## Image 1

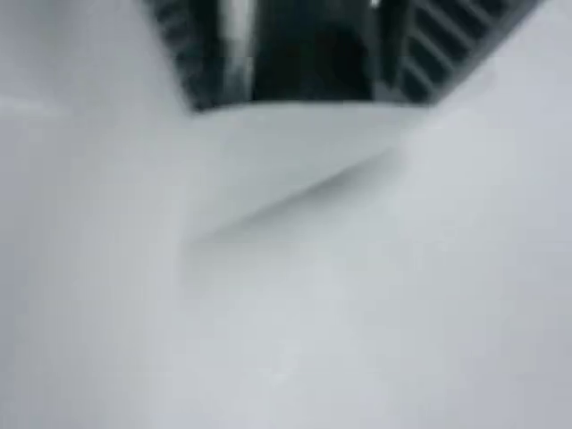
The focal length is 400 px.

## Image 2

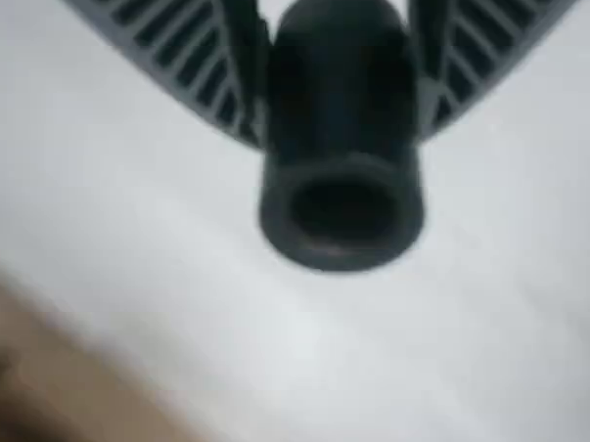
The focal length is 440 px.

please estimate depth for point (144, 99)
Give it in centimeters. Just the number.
23.1
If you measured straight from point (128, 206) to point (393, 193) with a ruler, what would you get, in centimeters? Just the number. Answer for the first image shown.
8.3
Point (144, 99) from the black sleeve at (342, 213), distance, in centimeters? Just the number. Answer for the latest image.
19.1
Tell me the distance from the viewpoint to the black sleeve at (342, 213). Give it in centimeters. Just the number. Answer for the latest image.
7.2
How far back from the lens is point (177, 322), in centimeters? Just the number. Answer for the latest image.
23.9
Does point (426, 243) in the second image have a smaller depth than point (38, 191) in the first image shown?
no
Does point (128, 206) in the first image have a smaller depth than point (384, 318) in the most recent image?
yes
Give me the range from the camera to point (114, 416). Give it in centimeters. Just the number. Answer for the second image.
24.0
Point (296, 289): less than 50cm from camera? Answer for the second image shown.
yes
